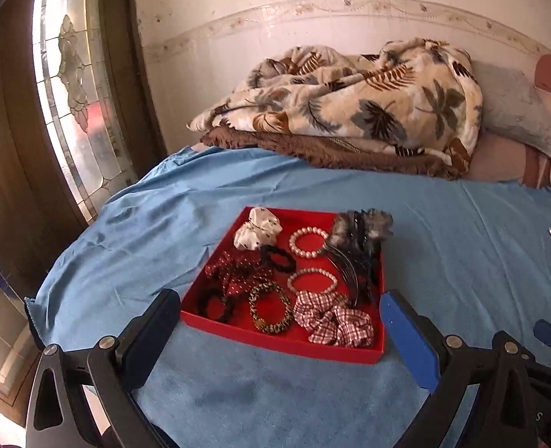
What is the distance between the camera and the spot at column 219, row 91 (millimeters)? approximately 939 mm
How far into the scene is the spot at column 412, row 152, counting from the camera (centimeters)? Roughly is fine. approximately 52 cm
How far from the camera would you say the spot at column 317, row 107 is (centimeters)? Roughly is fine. approximately 56 cm
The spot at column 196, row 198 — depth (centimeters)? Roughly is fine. approximately 52 cm
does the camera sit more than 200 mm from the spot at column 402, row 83 yes
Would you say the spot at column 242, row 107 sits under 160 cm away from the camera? yes
